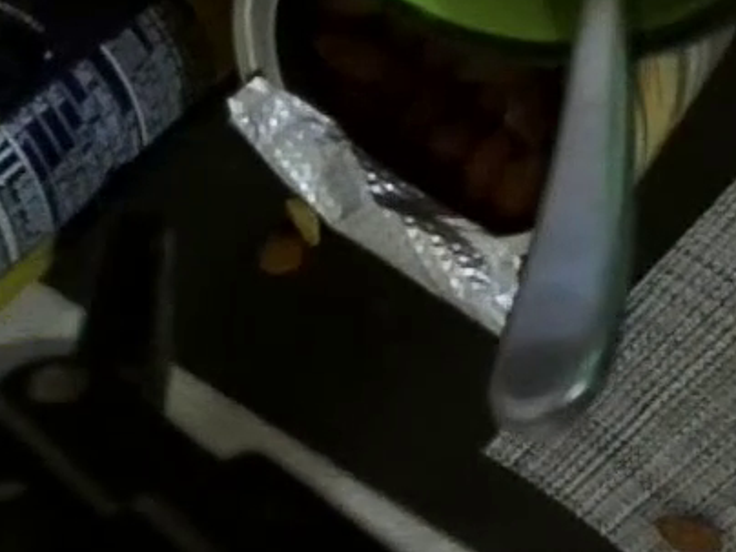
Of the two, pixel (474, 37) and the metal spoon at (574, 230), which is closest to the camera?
The metal spoon at (574, 230), it seems.

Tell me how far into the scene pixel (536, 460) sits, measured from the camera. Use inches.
16.3 in.

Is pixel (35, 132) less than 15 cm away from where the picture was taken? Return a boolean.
false

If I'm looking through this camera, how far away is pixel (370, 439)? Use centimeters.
Maybe 44.8 cm.

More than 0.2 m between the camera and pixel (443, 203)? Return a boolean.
true

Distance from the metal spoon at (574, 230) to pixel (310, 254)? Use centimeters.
It's about 25.2 cm.

